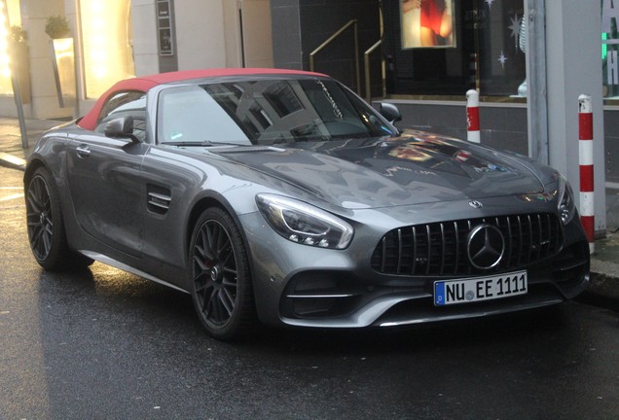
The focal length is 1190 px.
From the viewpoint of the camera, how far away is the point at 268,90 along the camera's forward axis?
23.9 ft

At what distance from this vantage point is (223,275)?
6094 mm

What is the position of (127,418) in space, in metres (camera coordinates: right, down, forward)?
(-0.76, 0.88, 4.98)

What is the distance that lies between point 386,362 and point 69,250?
3212 millimetres

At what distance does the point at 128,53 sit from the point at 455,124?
11.0 metres

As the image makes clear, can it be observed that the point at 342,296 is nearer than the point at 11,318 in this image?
Yes

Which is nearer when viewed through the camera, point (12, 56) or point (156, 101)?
point (156, 101)

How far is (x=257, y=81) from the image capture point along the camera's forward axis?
7.41 meters

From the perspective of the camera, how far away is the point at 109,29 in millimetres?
23188

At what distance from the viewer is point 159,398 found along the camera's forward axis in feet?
17.3

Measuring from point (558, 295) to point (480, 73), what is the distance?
7517 millimetres

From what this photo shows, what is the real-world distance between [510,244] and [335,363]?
1.03 metres

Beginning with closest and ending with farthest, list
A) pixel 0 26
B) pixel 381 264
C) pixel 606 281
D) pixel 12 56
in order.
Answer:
pixel 381 264, pixel 606 281, pixel 12 56, pixel 0 26

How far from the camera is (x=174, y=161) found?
6.62m

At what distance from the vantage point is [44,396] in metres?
5.37

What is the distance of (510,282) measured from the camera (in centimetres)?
577

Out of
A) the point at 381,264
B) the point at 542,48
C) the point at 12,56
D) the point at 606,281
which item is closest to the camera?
the point at 381,264

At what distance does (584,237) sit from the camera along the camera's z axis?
6.21 metres

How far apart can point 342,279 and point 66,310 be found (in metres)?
2.27

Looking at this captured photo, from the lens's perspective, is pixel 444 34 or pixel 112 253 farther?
pixel 444 34

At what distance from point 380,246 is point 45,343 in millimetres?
2009

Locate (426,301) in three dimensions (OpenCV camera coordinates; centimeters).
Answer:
(56, 44, 566)

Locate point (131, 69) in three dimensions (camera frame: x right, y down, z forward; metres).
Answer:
(-3.42, -2.71, 22.84)
